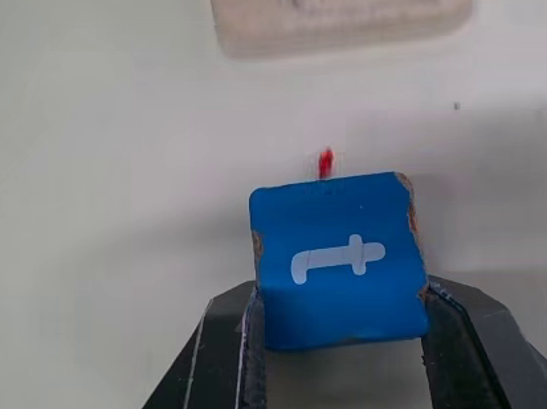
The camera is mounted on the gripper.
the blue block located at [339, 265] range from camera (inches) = 3.7
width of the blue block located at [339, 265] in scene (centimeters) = 3.0
